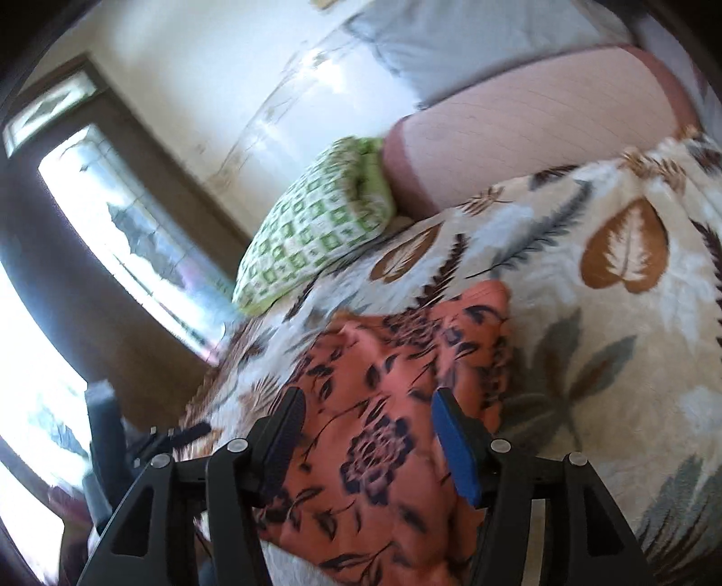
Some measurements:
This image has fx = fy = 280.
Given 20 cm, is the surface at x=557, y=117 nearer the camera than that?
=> Nope.
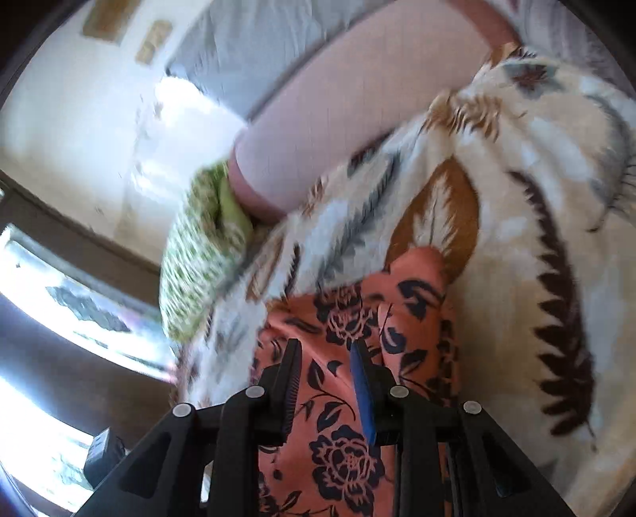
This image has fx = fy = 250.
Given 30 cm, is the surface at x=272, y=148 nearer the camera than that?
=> Nope.
